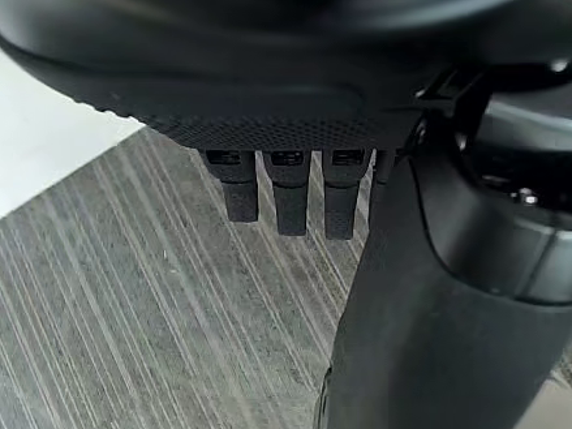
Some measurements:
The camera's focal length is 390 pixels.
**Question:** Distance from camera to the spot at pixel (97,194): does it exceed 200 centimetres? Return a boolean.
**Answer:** False

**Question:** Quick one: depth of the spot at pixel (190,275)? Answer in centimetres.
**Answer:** 62.9 centimetres.

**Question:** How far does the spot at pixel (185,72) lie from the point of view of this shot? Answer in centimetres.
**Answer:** 5.6 centimetres.

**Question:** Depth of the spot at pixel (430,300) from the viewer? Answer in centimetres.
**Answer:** 5.8 centimetres.

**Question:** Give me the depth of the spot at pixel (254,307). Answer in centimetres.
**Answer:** 59.6 centimetres.

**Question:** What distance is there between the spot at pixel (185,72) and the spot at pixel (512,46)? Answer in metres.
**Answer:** 0.043 metres.

